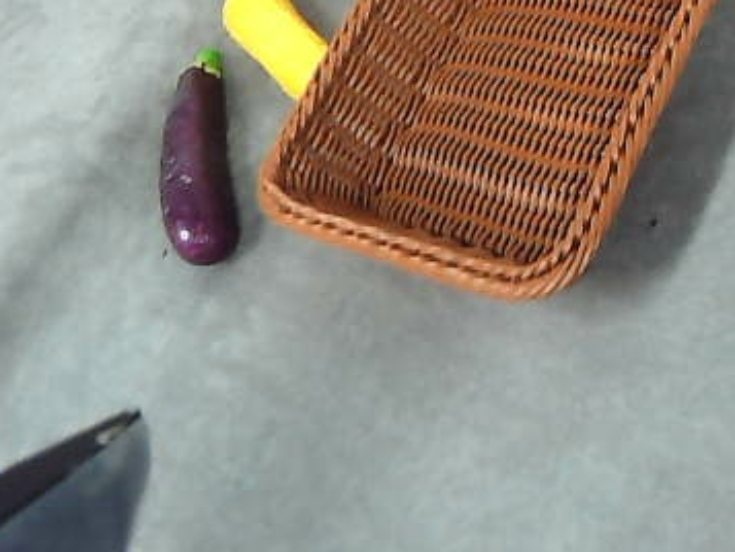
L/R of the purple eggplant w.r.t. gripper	left
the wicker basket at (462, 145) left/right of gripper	left
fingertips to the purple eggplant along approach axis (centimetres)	38
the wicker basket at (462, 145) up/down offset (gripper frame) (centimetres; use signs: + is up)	-6
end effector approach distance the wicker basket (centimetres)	39
